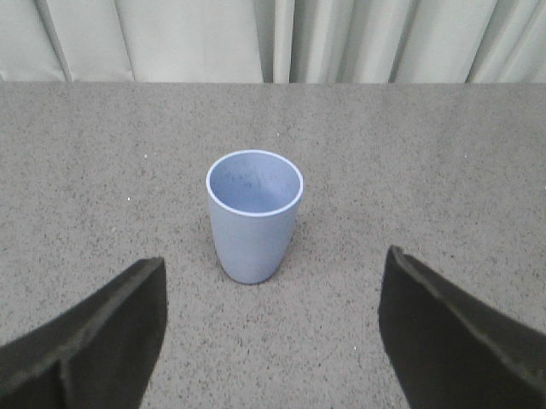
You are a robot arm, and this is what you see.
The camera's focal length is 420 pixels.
Operator: Which is nearest the camera out of the spot at pixel x=190, y=179 and the spot at pixel x=101, y=261?
Robot: spot at pixel x=101, y=261
Operator: Which is nearest the camera out of the spot at pixel x=508, y=66 and the spot at pixel x=191, y=383?
Robot: spot at pixel x=191, y=383
Operator: Which is nearest the camera out of the spot at pixel x=425, y=388 and the spot at pixel x=189, y=272?
Robot: spot at pixel x=425, y=388
Operator: Tell me the distance from the viewpoint to the spot at pixel x=140, y=133. Give it in cm.
Robot: 53.9
